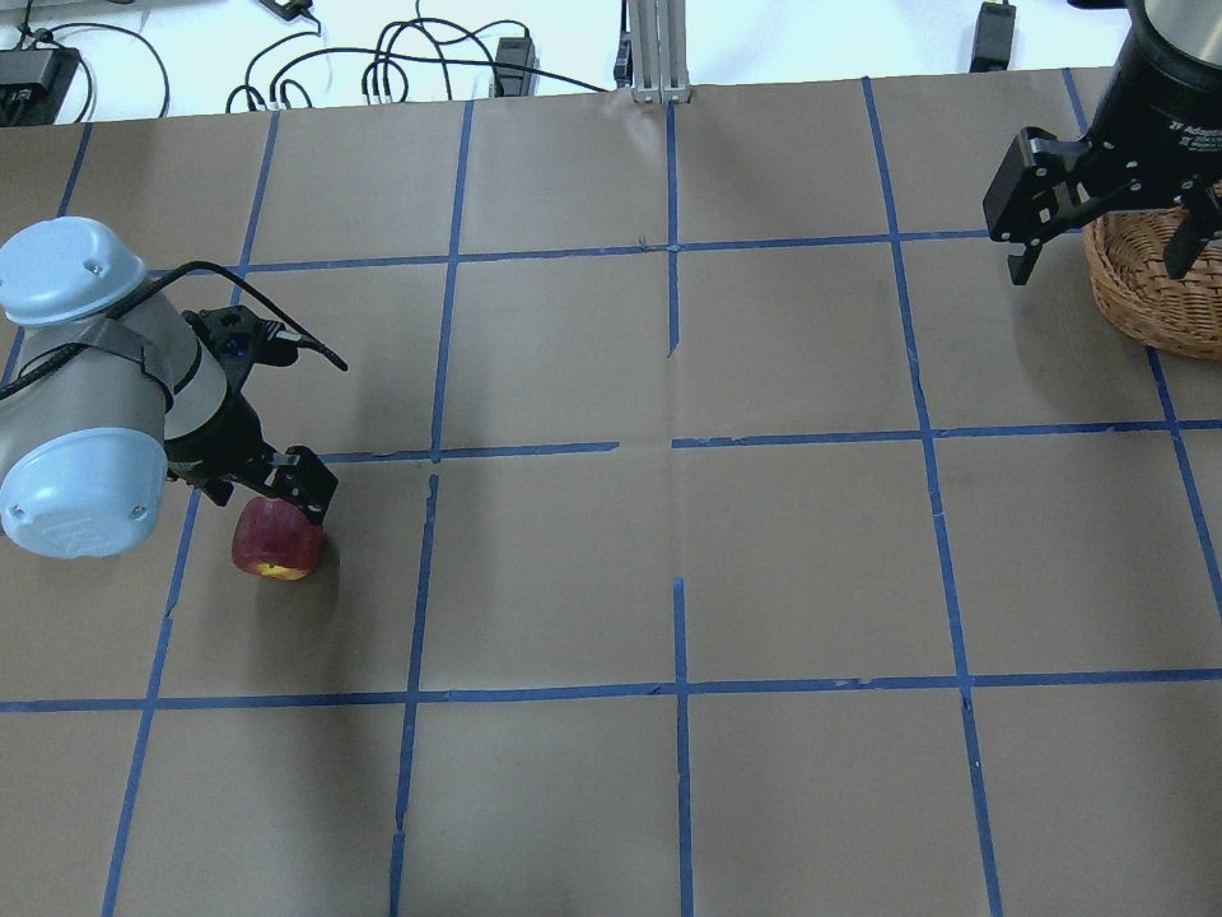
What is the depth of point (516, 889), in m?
0.725
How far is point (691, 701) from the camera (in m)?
0.778
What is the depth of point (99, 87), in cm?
124.5
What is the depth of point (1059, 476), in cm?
84.9
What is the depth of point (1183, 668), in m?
0.772
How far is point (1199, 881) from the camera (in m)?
0.705
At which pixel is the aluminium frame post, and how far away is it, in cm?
(658, 31), 97.4 cm
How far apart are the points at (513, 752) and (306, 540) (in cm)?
26.9
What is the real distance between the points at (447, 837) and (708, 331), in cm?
54.0
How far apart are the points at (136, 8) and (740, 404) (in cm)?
112.3
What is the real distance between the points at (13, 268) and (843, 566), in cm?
66.0
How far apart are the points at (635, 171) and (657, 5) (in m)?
0.173
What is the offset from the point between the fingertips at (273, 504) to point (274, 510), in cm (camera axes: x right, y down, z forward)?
-0.1, 0.5, 0.5
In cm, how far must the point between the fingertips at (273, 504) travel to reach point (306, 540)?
4.4
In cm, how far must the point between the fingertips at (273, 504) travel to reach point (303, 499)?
7.3
